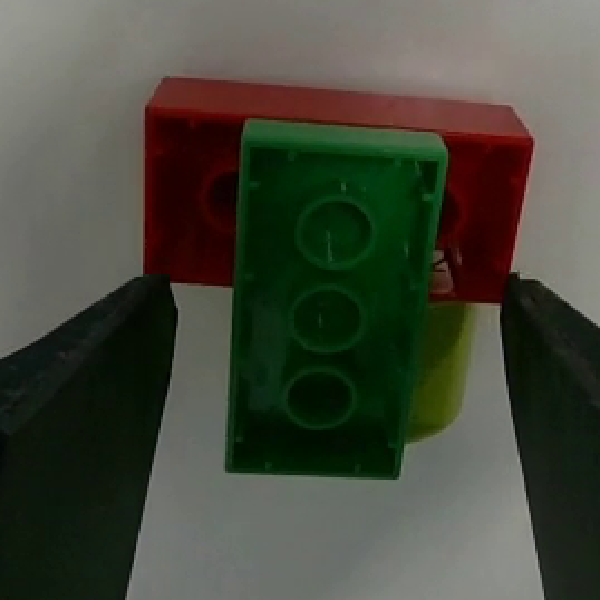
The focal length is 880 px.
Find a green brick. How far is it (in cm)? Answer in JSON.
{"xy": [337, 201], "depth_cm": 13.6}
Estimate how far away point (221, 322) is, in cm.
17.8
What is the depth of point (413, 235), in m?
0.140
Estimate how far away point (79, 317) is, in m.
0.122
